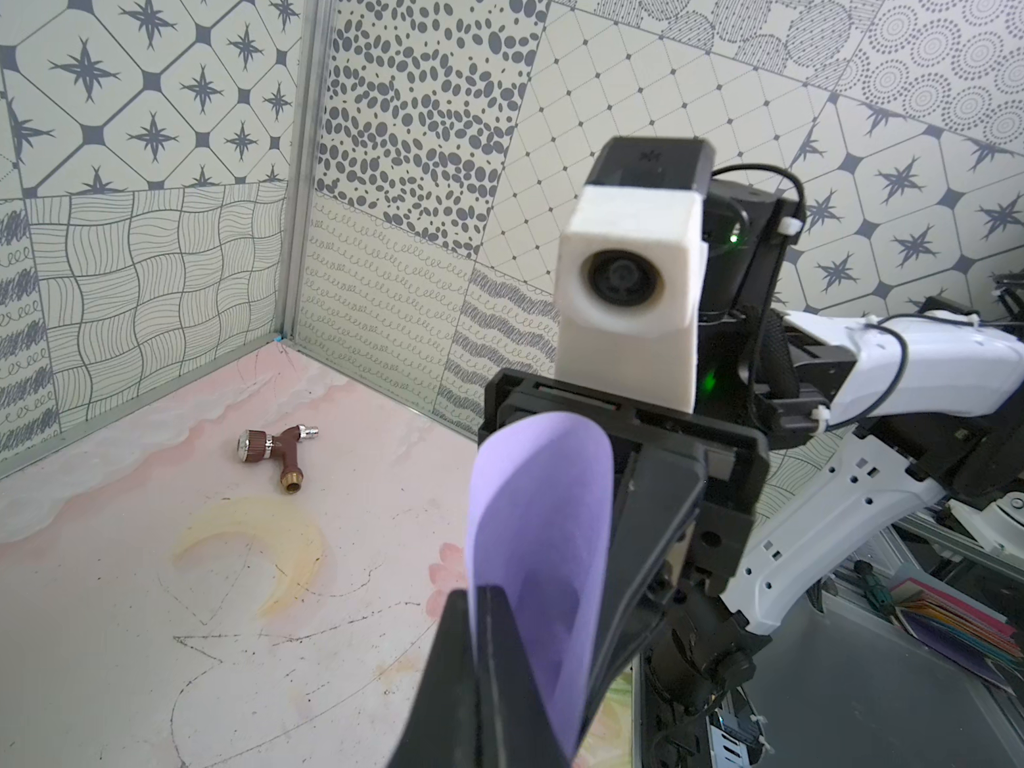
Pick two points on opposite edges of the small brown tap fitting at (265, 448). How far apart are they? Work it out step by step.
True size ≈ 7.4 cm
Edge pixels: (239, 440), (296, 458)
Size in pixels = √((296 - 239)² + (458 - 440)²) = 60 px
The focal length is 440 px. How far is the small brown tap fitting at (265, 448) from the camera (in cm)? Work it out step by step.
Depth = focal length × true size / size in pixels = 440 × 7.4 / 60 = 54.3 cm
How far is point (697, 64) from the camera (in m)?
0.55
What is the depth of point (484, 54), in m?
0.63
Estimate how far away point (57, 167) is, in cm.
44.7
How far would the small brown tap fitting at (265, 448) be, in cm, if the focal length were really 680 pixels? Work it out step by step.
Depth = focal length × true size / size in pixels = 680 × 7.4 / 60 = 83.9 cm
